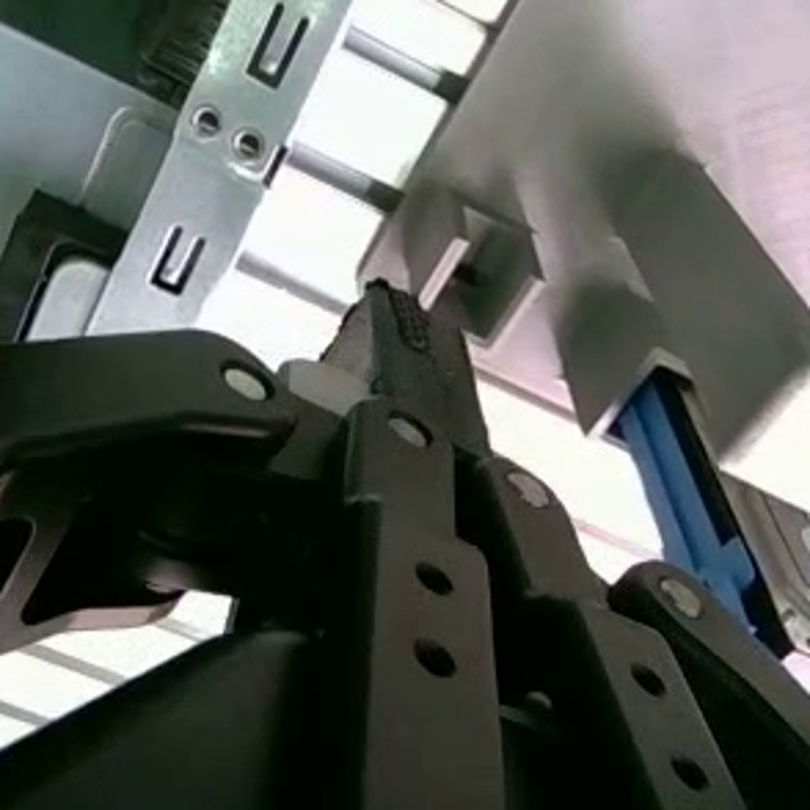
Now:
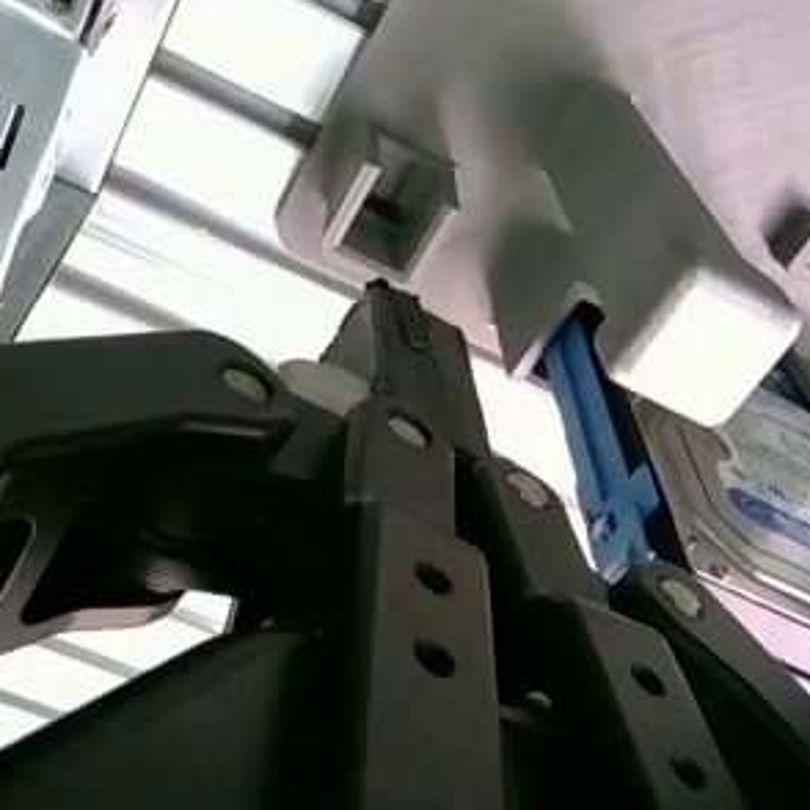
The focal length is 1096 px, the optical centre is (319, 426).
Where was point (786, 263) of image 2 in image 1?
out of view
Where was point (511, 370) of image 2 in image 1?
[587, 429]
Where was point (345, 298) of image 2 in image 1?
hidden
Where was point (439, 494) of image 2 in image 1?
on the gripper
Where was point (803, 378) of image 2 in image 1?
out of view
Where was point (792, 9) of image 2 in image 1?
out of view
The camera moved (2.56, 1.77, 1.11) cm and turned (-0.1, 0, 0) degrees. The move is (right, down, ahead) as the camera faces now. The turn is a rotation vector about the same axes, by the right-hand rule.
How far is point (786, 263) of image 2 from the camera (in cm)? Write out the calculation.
In image 1: out of view, so can't triangulate
Depth: about 33.3 cm
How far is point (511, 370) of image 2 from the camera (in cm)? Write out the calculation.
In image 1: (587, 429)
Lens distortion: small
With the camera's turn undone = (587, 429) rotated by (0.1, 0, 0) degrees = (587, 427)
Parallax in x = 587 - 511 = 76 px
Pixels from centre = 587 - 319 = 268 px
Depth = (focal length * move right - pixels from centre * move ahead) / parallax = (1096 * 2.56 - 268 * 1.11) / 76 = (2805.76 - 297.48) / 76 = 2508.28 / 76 = 33.0 cm
